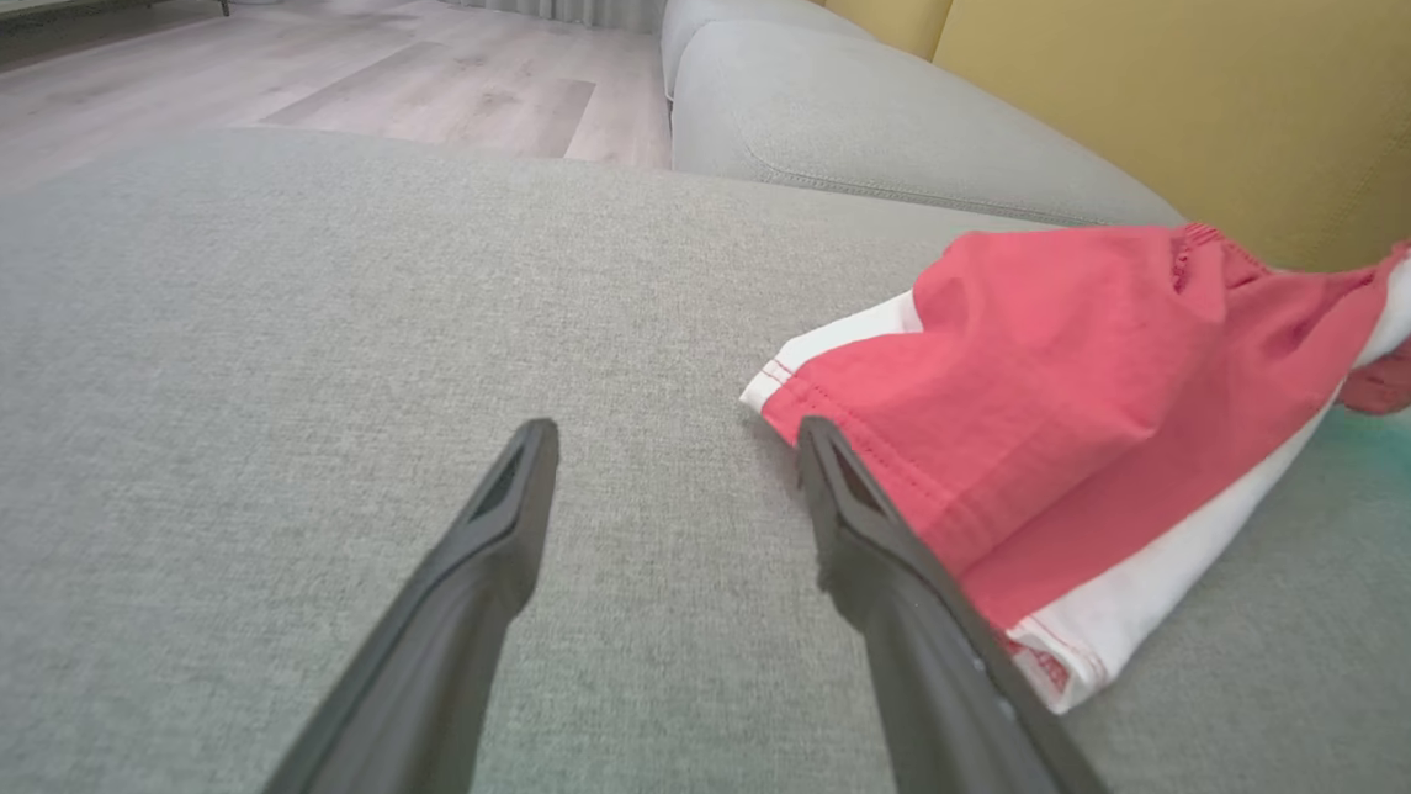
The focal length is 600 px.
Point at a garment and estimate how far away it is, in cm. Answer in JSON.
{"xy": [1076, 400], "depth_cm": 17.4}
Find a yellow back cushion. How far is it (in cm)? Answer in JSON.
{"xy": [1235, 51], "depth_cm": 68.3}
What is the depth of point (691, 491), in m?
0.178
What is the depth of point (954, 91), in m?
0.932
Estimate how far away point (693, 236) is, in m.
0.307
